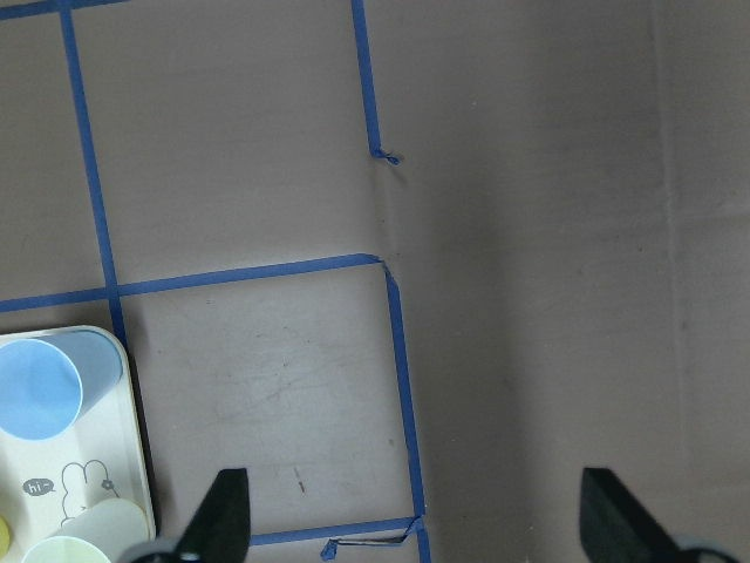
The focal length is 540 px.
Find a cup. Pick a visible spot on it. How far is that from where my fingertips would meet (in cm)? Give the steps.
Where the fingertips would meet: at (420, 478), depth ≈ 16.0 cm
Cup: at (55, 375), depth ≈ 46.4 cm
Forward = object depth − fingertip depth = 46.4 − 16.0 = 30.4 cm
Right of the fingertips ≈ -28.8 cm
Down from the fingertips ≈ 2.1 cm
Total distance = √(forward² + right² + down²) = √(30.4² + (-28.8)² + 2.1²) = 41.9 cm
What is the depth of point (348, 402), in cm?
47.7
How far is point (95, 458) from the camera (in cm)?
48.5
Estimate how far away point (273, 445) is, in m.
0.481
